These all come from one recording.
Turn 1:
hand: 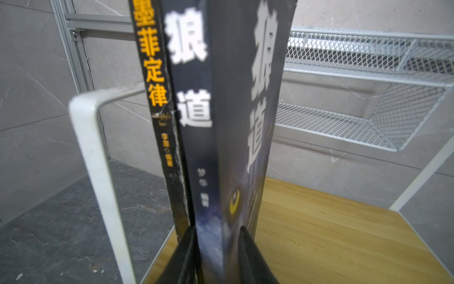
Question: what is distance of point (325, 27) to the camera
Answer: Approximately 0.285 m

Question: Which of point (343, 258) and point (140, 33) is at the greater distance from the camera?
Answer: Point (343, 258)

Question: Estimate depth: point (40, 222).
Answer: Approximately 0.385 m

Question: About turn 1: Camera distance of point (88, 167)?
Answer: Approximately 0.068 m

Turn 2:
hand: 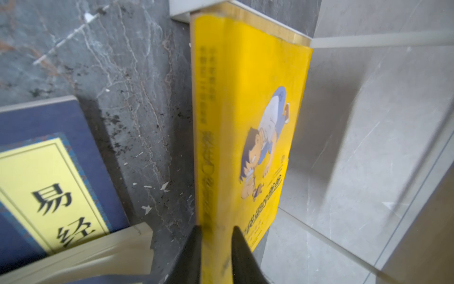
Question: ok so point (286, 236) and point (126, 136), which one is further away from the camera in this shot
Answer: Point (286, 236)

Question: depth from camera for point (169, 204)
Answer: Approximately 0.169 m

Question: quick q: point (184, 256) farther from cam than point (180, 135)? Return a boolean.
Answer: False

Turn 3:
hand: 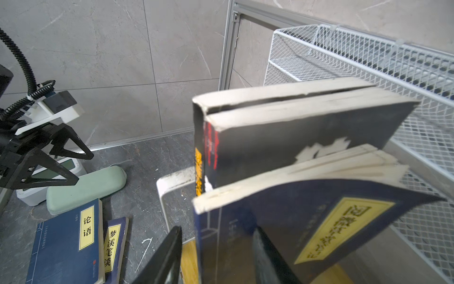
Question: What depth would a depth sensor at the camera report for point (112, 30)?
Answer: Approximately 0.453 m

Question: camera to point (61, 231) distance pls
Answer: Approximately 0.370 m

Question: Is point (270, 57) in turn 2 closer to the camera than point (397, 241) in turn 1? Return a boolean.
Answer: True

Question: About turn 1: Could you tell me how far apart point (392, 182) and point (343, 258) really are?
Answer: Approximately 0.304 m

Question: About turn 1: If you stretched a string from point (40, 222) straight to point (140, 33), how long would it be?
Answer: Approximately 0.558 m

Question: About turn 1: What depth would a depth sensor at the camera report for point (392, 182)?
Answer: Approximately 0.345 m

